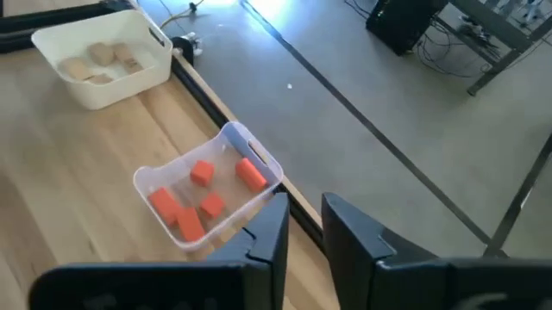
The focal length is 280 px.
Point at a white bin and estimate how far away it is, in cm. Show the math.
Position in the image: (62, 41)
Endpoints: (57, 71), (172, 45)
Size in pixels = √((172 − 57)² + (71 − 45)²) = 118 px
Real size ≈ 22.2 cm
Depth = focal length × real size / size in pixels = 280 × 22.2 / 118 = 52.7 cm
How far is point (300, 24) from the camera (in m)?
2.623
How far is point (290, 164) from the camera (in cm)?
172.3
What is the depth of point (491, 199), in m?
2.035
